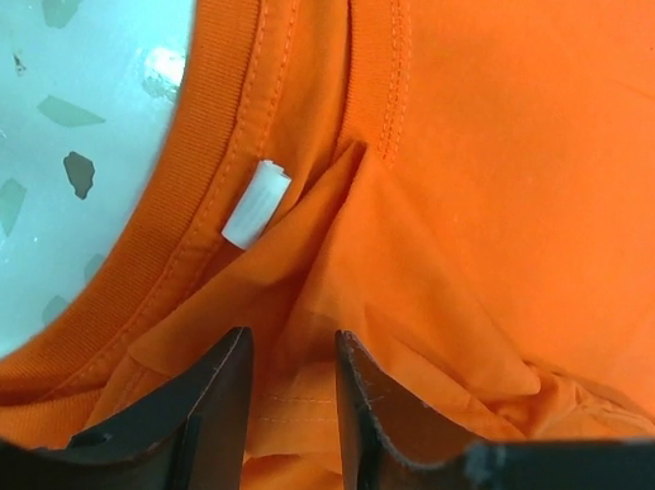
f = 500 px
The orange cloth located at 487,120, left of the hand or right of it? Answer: Right
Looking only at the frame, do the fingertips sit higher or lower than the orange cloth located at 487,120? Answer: Lower
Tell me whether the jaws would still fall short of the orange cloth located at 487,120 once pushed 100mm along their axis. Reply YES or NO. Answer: NO
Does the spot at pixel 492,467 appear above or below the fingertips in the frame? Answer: Below
